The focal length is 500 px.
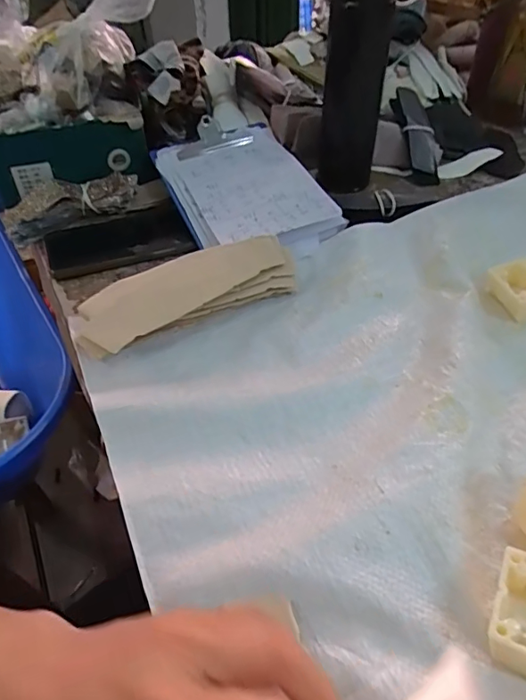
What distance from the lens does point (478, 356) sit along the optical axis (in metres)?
0.398

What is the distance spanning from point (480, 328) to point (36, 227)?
451 millimetres

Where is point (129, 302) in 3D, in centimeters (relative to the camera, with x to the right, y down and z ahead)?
(-10.9, -3.9, 40.5)

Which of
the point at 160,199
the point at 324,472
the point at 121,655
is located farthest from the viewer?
the point at 160,199

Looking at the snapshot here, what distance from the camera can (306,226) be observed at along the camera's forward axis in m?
0.499

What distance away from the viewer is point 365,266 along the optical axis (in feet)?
1.575

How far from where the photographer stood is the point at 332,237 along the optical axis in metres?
0.510

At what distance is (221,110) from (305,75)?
0.150m

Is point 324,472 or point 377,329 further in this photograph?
point 377,329

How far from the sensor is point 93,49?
55.8 centimetres

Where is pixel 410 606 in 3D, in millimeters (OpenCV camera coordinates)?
(79, 138, 275)

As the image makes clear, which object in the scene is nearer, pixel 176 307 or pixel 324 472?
pixel 324 472

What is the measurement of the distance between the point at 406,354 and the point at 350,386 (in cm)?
6.1

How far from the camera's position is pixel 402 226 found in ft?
1.740

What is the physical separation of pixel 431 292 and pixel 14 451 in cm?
41.1

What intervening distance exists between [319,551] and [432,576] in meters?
0.064

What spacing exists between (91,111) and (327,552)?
526mm

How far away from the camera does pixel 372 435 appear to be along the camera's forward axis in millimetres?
351

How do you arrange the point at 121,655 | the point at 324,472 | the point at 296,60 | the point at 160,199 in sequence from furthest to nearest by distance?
1. the point at 296,60
2. the point at 160,199
3. the point at 324,472
4. the point at 121,655

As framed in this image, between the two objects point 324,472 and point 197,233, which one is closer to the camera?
point 324,472

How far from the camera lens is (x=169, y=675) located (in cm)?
18.1

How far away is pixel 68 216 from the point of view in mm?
550

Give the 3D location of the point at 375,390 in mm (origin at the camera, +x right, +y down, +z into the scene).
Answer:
(86, 31, 387)
